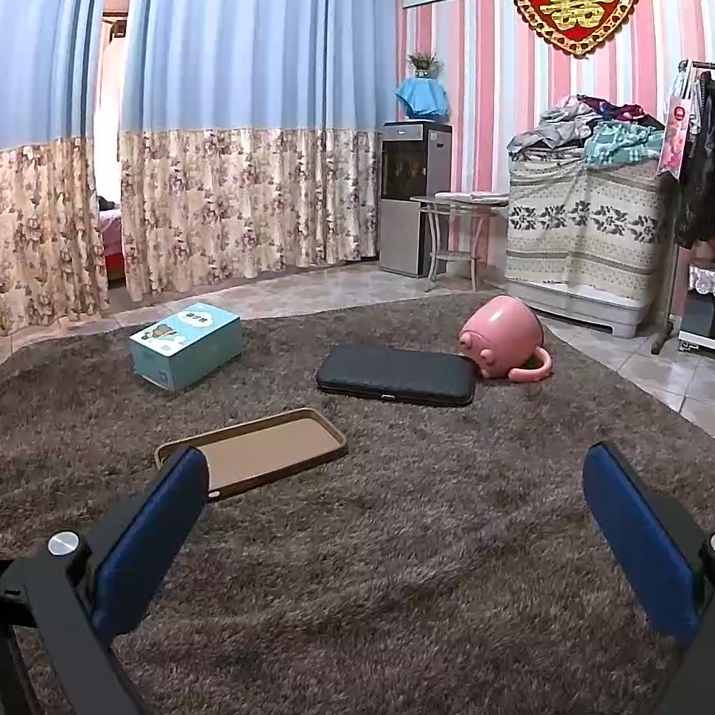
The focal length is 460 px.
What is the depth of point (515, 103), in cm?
256.5
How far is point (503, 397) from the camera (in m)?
0.431
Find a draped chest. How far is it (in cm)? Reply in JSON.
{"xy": [578, 234], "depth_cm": 202.3}
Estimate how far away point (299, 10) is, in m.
2.395
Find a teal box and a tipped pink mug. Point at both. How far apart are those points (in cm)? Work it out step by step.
Teal box: pixel (187, 345), depth: about 42.6 cm
Tipped pink mug: pixel (501, 337), depth: about 46.1 cm
Gap in the image plane: about 31.6 cm
Depth gap = 46.1 - 42.6 = 3.5 cm
Straight-line distance = sqrt(gap in the image plane^2 + depth gap^2) = sqrt(31.6^2 + 3.5^2) = 31.8 cm
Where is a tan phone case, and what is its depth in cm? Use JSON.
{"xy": [252, 450], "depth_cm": 34.6}
